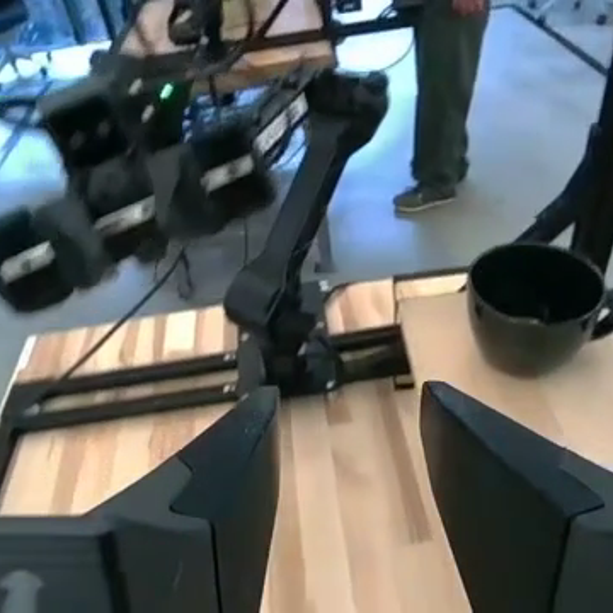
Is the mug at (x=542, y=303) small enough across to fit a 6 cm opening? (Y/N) N
